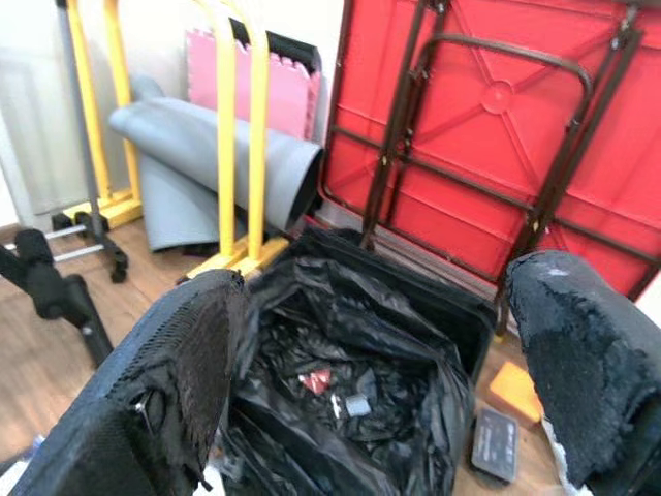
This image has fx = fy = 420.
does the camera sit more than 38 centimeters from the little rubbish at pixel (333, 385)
Yes.
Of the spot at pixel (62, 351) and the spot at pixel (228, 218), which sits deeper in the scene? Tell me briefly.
The spot at pixel (228, 218) is further away.
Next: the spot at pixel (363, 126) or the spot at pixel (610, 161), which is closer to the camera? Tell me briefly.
The spot at pixel (610, 161) is nearer the lens.
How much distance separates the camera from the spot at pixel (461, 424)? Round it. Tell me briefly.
I'd estimate 66 centimeters.
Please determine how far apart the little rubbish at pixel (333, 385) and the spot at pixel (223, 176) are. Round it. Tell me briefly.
I get 59 centimeters.
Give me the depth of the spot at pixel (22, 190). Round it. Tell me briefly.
123 centimeters, roughly.
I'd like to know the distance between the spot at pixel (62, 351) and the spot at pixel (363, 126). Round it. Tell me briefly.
That's roughly 91 centimeters.
